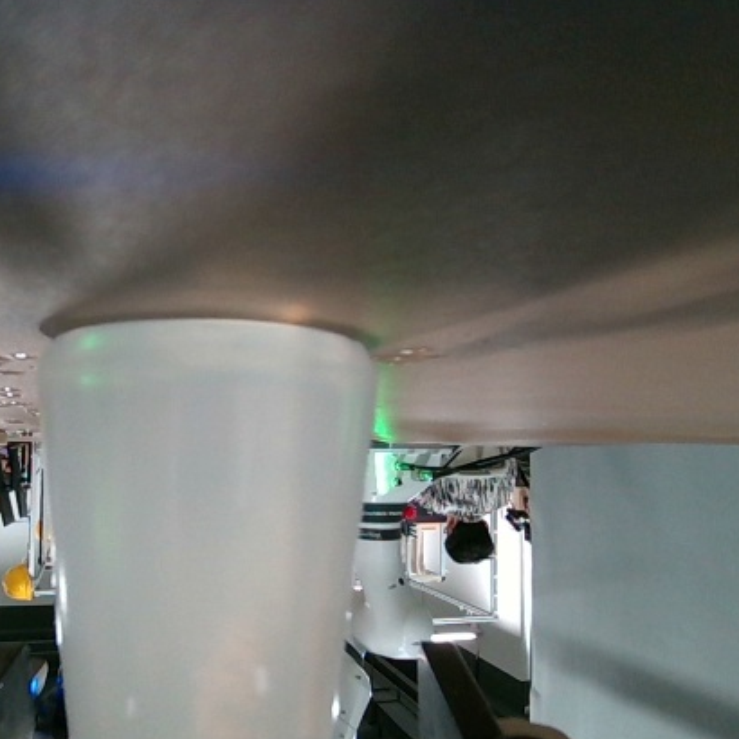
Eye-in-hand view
Question: In the gripper frame, how far must I translate up or down so I'm aligned with the translucent whitish squeeze bottle? Give it in cm. Return JSON. Positive means down.
Answer: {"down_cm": -3.8}

